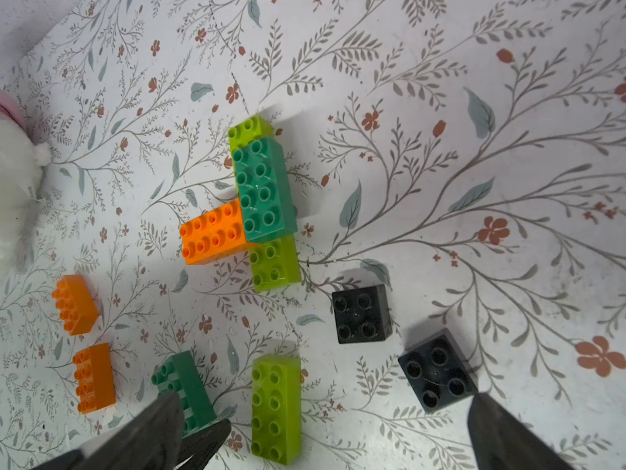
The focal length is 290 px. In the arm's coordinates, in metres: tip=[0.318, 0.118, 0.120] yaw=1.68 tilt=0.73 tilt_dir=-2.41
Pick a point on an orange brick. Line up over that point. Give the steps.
Orange brick: at (212, 234)
Where the gripper would land: (405, 345)
Gap right in the picture ≈ -0.135 m
Gap up in the picture ≈ 0.070 m
Picture right, in the arm's axes = (cos(yaw), sin(yaw)) = (cos(1.68), sin(1.68)) = (-0.109, 0.994)
Picture up, in the arm's axes = (-sin(yaw), cos(yaw)) = (-0.994, -0.109)
Move = gap right × picture right + gap up × picture up = -0.135 × (-0.109, 0.994) + 0.070 × (-0.994, -0.109) = (-0.055, -0.142) m
Target = tip + move = (0.318, 0.118) + (-0.055, -0.142) = (0.263, -0.024) m
Distance to move = √((-0.055)² + (-0.142)²) = 0.152 m
Already lined up (within 0.02 m)? 0.152 ≥ 0.02, so no
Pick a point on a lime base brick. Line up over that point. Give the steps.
Lime base brick: at (275, 371)
Where the gripper would land: (405, 345)
Gap right in the picture ≈ -0.090 m
Gap up in the picture ≈ -0.023 m
Picture right, in the arm's axes = (cos(yaw), sin(yaw)) = (cos(1.68), sin(1.68)) = (-0.109, 0.994)
Picture up, in the arm's axes = (-sin(yaw), cos(yaw)) = (-0.994, -0.109)
Move = gap right × picture right + gap up × picture up = -0.090 × (-0.109, 0.994) + (-0.023) × (-0.994, -0.109) = (0.033, -0.087) m
Target = tip + move = (0.318, 0.118) + (0.033, -0.087) = (0.351, 0.031) m
Distance to move = √(0.033² + (-0.087)²) = 0.093 m
Already lined up (within 0.02 m)? 0.093 ≥ 0.02, so no
